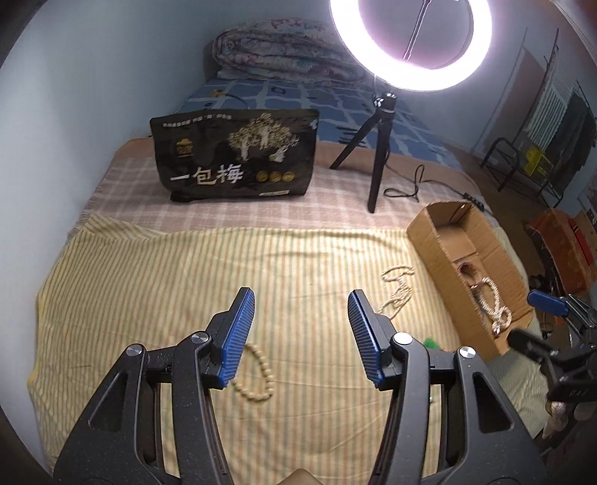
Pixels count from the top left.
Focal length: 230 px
Let me know the depth of the point at [261, 238].
[A] 1251 millimetres
[B] 158 millimetres
[C] 315 millimetres
[D] 627 millimetres
[C] 315 millimetres

Let me know the depth of the point at [357, 276].
[A] 537 millimetres
[B] 301 millimetres
[B] 301 millimetres

Let me know the depth of the point at [307, 58].
[A] 204 millimetres
[B] 403 millimetres
[C] 796 millimetres
[C] 796 millimetres

Let me know the depth of the point at [388, 397].
[A] 203 millimetres
[B] 110 millimetres
[C] 376 millimetres
[A] 203 millimetres

Let me know the depth of the point at [133, 185].
[A] 344 millimetres
[B] 59 millimetres
[C] 191 millimetres
[D] 106 millimetres
[A] 344 millimetres

